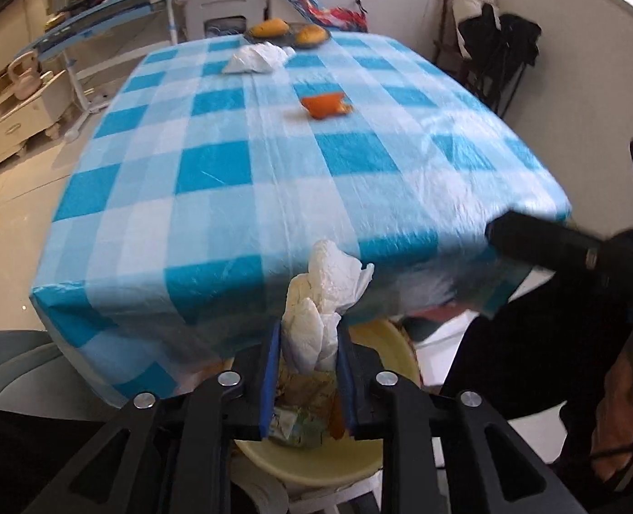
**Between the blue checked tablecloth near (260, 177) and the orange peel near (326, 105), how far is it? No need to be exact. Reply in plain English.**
The real-world distance between the orange peel near (326, 105) and the blue checked tablecloth near (260, 177) is approximately 103 millimetres.

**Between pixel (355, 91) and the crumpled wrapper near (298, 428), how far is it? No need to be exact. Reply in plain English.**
The real-world distance between the crumpled wrapper near (298, 428) and pixel (355, 91) is approximately 445 millimetres.

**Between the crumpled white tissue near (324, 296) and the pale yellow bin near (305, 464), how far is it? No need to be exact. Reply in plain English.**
The real-world distance between the pale yellow bin near (305, 464) and the crumpled white tissue near (324, 296) is approximately 275 millimetres.

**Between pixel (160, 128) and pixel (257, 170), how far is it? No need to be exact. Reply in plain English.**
The real-world distance between pixel (257, 170) and pixel (160, 128) is approximately 122 millimetres.

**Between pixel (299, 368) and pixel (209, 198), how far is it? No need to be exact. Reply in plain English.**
The real-world distance between pixel (209, 198) and pixel (299, 368) is approximately 119 millimetres.

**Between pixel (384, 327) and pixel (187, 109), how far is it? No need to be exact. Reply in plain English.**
The real-world distance between pixel (187, 109) and pixel (384, 327) is approximately 321 millimetres.

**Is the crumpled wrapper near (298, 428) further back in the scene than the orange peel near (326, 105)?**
Yes.

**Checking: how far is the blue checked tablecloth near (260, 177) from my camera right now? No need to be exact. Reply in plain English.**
In camera coordinates, the blue checked tablecloth near (260, 177) has a depth of 182 millimetres.

